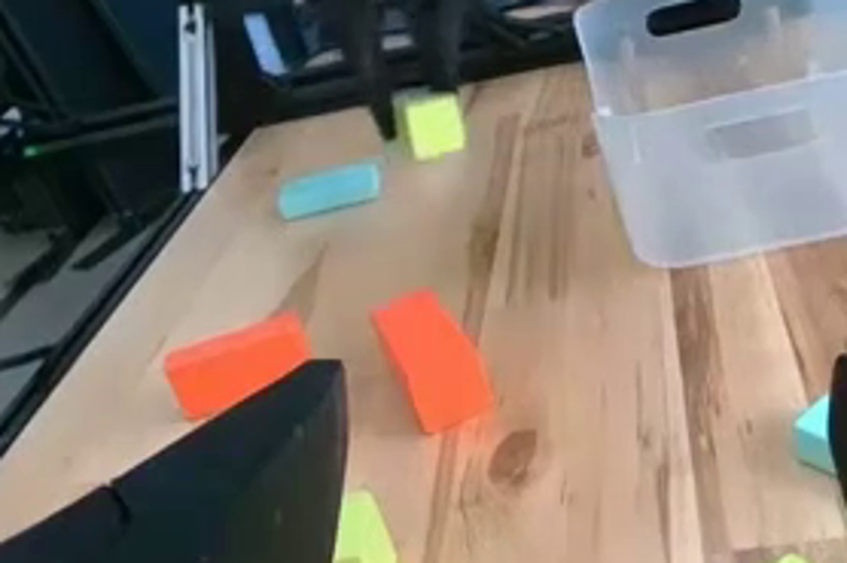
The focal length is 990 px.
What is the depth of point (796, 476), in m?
0.33
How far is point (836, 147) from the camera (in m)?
0.43
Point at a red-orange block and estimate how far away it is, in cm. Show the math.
Pixel: (226, 366)
Edge pixels: (175, 390), (307, 341)
Apparent size = √((307 - 175)² + (390 - 341)²) = 141 px
Real size ≈ 6.2 cm
Distance = focal length · real size / apparent size = 990 · 6.2 / 141 = 43.5 cm
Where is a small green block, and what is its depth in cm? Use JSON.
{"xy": [443, 144], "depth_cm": 66.5}
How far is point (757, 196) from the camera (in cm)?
44.0
